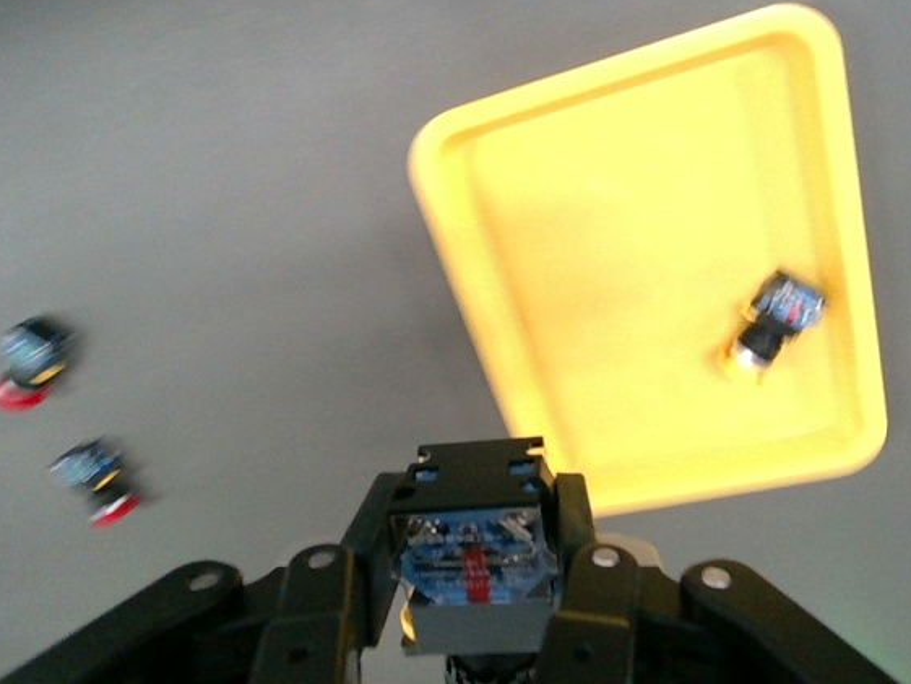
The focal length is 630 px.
The physical width of the yellow tray comes out to 27.0cm.
In this image, the depth of the yellow tray is roughly 43.1cm.
